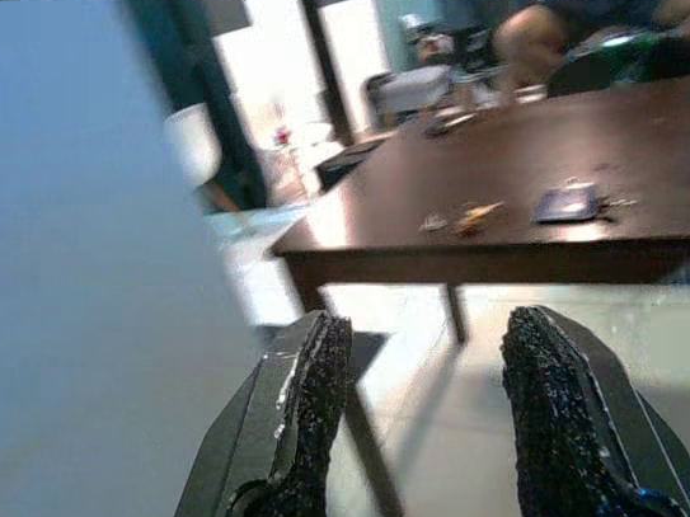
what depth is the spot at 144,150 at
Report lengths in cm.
39.0 centimeters.
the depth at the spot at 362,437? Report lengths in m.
0.949 meters.
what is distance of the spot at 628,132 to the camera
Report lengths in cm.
81.9 centimeters.
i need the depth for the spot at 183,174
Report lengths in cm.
41.9 centimeters.
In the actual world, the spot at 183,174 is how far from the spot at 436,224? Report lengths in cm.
39.1 centimeters.
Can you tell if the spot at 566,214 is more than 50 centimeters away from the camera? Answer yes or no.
Yes.
